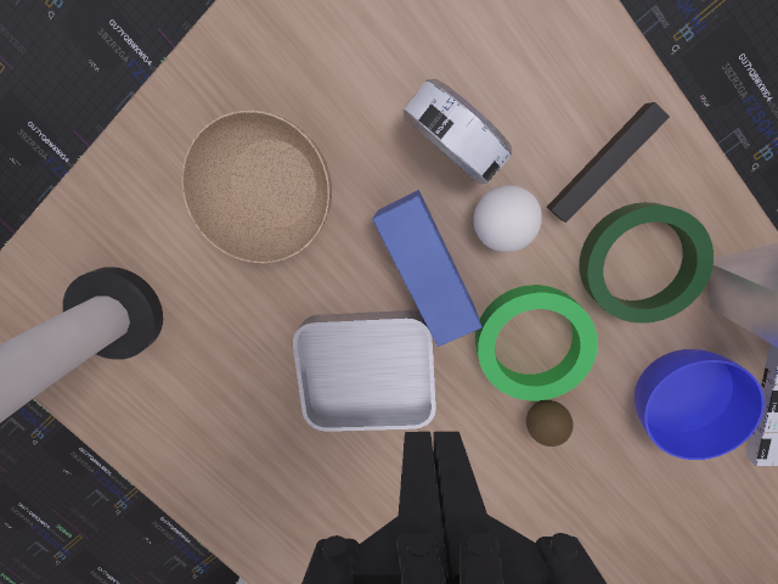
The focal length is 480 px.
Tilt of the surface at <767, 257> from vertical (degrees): 0
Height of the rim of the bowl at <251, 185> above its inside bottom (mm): 48
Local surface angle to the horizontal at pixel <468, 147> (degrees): 15
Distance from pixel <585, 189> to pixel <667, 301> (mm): 124
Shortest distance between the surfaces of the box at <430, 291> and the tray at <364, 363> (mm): 5
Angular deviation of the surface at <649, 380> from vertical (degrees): 6
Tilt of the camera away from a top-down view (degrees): 18
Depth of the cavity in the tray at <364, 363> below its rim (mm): 17
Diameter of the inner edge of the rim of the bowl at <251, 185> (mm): 115
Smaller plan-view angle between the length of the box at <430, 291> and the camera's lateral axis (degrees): 63
